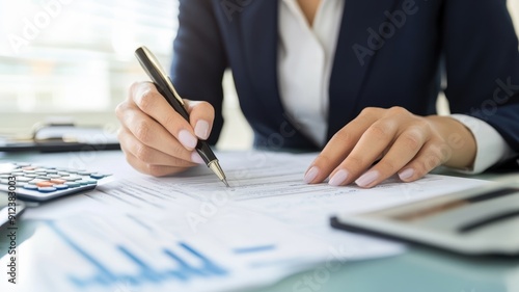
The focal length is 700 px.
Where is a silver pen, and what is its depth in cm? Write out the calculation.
Location: (176, 105)
Edge pixels: (140, 47), (228, 186)
Apparent size = sqrt((228 - 140)**2 + (186 - 47)**2) = 165 px
True size ~ 13.3 cm
Depth = focal length * true size / apparent size = 700 * 13.3 / 165 = 56.4 cm
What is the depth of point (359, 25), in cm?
75.5
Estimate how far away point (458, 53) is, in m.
0.74
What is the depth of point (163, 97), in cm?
56.7
